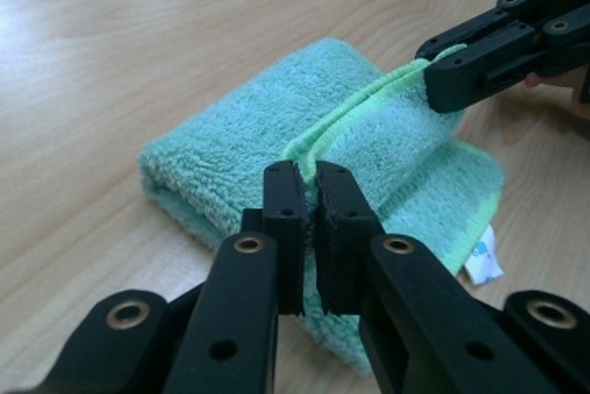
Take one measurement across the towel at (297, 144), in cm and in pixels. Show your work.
Actual size ≈ 15.5 cm
Edge pixels: (168, 132), (498, 165)
Apparent size = √((498 − 168)² + (165 − 132)²) = 332 px
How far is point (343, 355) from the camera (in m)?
0.108
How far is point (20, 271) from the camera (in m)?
0.130
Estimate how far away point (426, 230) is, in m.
0.137
